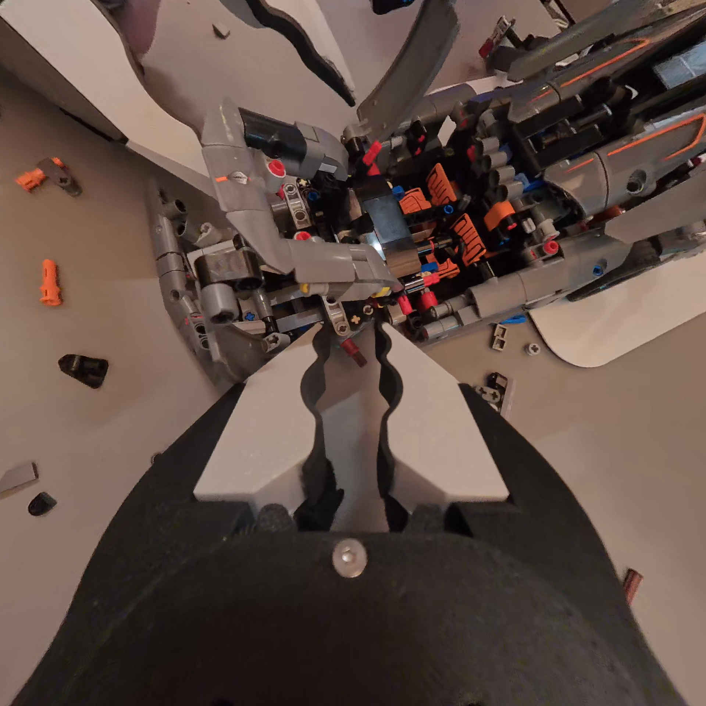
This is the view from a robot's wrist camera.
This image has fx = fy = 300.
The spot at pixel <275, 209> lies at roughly 15.3cm from the camera.
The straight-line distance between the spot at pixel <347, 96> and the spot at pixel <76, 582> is 25.8cm.
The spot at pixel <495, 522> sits 5.8cm from the camera.
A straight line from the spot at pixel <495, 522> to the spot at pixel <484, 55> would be 32.5cm long.
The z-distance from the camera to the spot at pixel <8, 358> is 14.5cm.
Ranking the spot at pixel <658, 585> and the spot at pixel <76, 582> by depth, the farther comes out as the spot at pixel <658, 585>.
